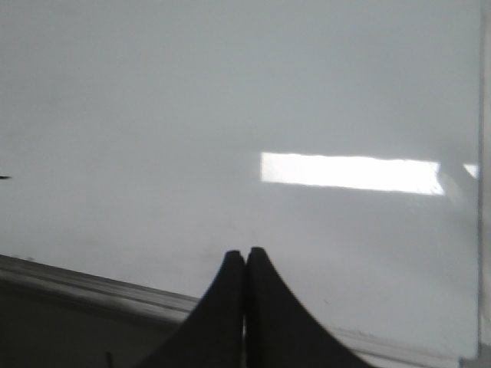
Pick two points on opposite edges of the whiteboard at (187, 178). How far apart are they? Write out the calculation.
Real size ≈ 38.0 cm
Opposite edges: (12, 178), (475, 178)
Size in pixels = 475 - 12 = 463 px
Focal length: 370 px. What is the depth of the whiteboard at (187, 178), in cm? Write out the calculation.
Depth = focal length * real size / size in pixels = 370 * 38.0 / 463 = 30.4 cm
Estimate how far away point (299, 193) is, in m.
0.298
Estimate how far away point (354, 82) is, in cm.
32.8
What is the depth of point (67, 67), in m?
0.382
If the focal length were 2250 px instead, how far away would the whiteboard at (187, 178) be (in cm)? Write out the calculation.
Depth = focal length * real size / size in pixels = 2250 * 38.0 / 463 = 184.7 cm
